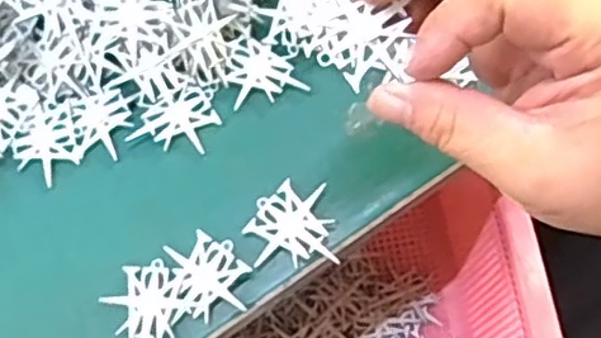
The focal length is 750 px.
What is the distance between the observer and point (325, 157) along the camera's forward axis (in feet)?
1.05

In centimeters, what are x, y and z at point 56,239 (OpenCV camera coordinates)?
(-10.4, 3.0, 31.8)

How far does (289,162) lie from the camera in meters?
0.32

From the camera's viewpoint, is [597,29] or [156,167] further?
[156,167]

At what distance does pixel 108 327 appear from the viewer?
30.1 centimetres

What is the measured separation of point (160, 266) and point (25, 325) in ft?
0.20

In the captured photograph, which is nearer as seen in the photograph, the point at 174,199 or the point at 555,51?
the point at 555,51

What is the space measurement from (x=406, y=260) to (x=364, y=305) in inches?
1.62

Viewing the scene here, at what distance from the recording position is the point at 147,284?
0.30 m

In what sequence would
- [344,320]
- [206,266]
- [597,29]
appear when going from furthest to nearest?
[344,320], [206,266], [597,29]

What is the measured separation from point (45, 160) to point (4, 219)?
3.1cm

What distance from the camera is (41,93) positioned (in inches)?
12.92

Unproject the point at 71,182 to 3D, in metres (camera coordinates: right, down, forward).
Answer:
(-0.100, 0.006, 0.325)

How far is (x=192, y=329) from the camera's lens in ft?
0.98

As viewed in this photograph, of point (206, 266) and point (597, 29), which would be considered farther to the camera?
point (206, 266)

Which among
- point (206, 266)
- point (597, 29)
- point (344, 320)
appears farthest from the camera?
point (344, 320)

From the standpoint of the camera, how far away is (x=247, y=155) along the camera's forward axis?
324 mm

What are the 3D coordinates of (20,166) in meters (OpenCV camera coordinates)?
(-0.123, -0.001, 0.327)

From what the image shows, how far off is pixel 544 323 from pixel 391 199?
0.339 ft

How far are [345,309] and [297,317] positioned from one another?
0.095 feet

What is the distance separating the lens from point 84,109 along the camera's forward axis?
0.33 meters

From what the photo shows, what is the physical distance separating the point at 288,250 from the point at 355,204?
34mm

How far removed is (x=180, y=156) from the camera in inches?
12.75
